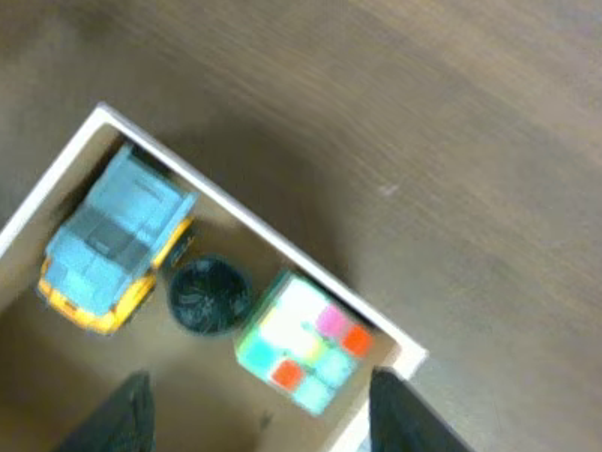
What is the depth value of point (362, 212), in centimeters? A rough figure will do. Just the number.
34
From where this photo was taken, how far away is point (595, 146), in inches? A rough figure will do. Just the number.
14
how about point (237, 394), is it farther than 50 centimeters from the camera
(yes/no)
no
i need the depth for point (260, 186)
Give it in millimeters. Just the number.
329
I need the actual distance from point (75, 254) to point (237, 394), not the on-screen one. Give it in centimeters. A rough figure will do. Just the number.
15
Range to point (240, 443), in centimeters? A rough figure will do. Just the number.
33
